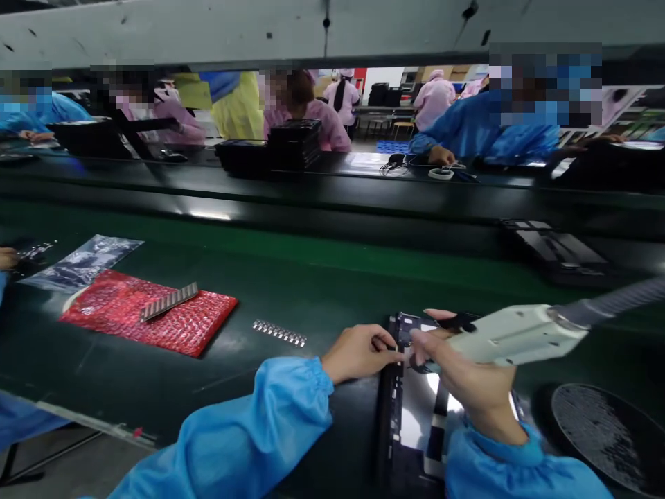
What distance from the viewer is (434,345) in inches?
8.44

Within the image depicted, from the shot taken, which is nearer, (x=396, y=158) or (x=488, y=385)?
(x=488, y=385)

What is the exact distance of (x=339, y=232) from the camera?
0.608m

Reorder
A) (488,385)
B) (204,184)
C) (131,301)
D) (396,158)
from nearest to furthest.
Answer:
(488,385), (131,301), (204,184), (396,158)

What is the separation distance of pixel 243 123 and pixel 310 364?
192.2cm

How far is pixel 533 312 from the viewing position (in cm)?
15.9

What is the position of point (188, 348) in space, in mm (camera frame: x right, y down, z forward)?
(-222, 202, 316)

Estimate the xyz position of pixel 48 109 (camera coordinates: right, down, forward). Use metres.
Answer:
(-1.742, -1.141, 1.157)

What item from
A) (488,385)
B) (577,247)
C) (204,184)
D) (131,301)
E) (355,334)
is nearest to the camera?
(488,385)

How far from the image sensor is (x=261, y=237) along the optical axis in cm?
57.1

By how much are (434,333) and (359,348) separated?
0.100m

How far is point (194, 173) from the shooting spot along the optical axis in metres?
0.969

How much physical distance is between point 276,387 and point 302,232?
17.88 inches

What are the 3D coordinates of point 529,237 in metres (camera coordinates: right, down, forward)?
(0.487, -0.041, 0.573)

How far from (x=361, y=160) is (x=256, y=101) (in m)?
1.095

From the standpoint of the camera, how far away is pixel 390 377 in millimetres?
306

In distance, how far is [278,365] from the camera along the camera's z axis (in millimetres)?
262

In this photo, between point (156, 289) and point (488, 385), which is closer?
point (488, 385)

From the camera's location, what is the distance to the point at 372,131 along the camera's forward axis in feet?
12.051

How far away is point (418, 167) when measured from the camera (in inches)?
39.54

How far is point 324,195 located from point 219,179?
495 mm

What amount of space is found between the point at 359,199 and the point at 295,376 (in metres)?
0.995

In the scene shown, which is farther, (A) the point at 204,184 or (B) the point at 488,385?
(A) the point at 204,184
